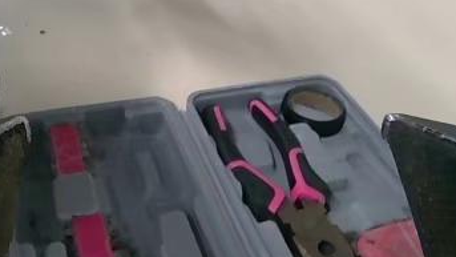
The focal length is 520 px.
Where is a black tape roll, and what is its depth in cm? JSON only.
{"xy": [299, 97], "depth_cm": 36.7}
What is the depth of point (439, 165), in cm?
8.2
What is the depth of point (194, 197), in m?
0.29
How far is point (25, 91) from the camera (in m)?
0.39
